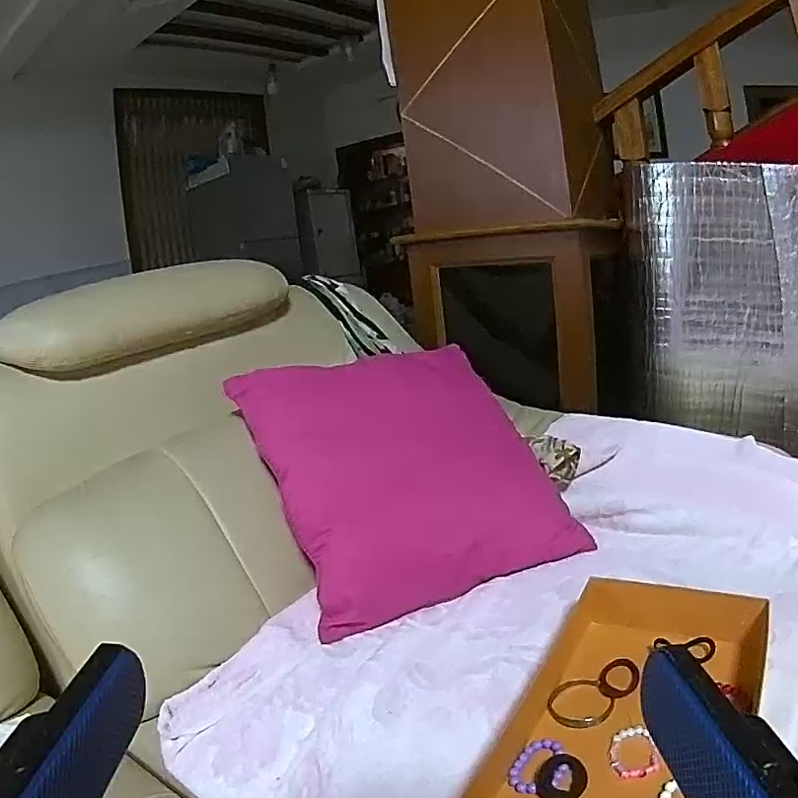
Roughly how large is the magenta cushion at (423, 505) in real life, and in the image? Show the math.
Physical size ~ 34.6 cm
Edge pixels: (370, 357), (456, 597)
Size in the image = sqrt((456 - 370)**2 + (597 - 357)**2) = 255 px
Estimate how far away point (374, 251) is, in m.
5.069
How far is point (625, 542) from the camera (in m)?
0.817
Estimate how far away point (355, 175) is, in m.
4.906
